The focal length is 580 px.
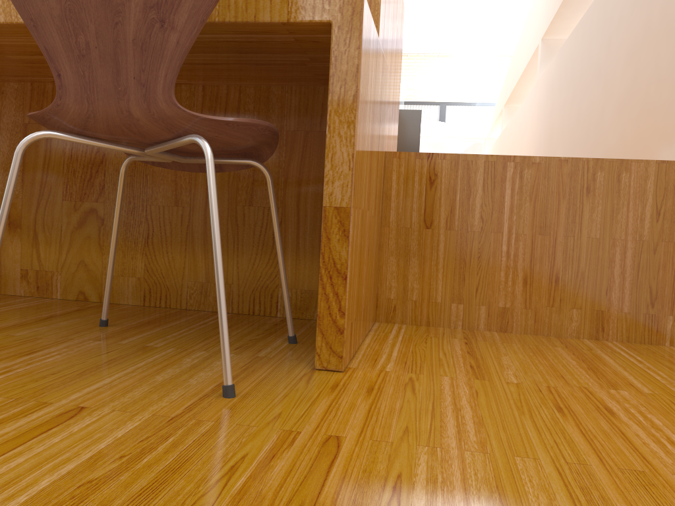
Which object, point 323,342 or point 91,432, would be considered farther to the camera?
point 323,342

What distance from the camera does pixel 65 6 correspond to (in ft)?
2.69

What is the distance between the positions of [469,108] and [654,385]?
25.8 ft

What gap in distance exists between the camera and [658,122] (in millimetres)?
1609

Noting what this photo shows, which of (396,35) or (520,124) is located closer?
(396,35)

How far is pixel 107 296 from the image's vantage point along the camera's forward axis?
3.94ft

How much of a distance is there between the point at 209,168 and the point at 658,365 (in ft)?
2.98

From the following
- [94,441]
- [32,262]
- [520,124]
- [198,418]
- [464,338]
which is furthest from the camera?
[520,124]

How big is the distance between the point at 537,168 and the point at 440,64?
7576 millimetres

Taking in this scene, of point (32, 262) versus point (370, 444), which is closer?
point (370, 444)

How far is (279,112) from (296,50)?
32 centimetres

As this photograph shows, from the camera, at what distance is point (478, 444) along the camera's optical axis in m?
0.67

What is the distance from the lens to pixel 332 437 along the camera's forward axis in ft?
2.18

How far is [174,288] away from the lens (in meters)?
1.47

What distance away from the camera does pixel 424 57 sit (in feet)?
27.7

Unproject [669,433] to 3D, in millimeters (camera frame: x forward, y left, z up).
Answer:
(740, -420, -228)

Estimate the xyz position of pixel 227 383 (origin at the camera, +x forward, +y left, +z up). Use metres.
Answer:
(0.79, 0.15, -0.18)

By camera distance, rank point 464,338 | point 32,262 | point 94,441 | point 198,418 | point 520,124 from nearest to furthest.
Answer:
point 94,441
point 198,418
point 464,338
point 32,262
point 520,124

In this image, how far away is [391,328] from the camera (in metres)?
1.36

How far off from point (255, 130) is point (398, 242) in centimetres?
59

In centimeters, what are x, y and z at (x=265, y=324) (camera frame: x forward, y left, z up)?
(133, 16, -16)

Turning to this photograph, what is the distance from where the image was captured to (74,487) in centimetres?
52

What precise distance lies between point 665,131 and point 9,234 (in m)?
1.76
